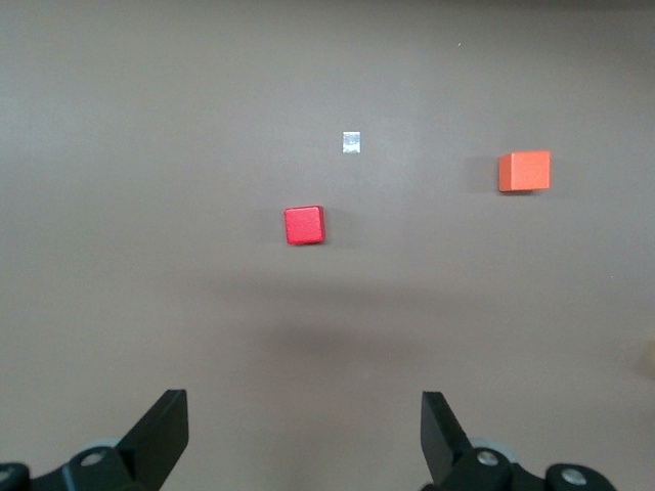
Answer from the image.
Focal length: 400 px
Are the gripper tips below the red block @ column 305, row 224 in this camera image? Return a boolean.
True.

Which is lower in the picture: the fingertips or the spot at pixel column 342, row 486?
The spot at pixel column 342, row 486 is lower in the picture.

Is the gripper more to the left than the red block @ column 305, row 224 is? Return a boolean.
false

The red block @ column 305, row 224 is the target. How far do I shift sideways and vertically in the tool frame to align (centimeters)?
You'd move 2.5 centimeters to the left and 6.3 centimeters up.

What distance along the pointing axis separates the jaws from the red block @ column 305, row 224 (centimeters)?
The red block @ column 305, row 224: 38.5 centimeters.

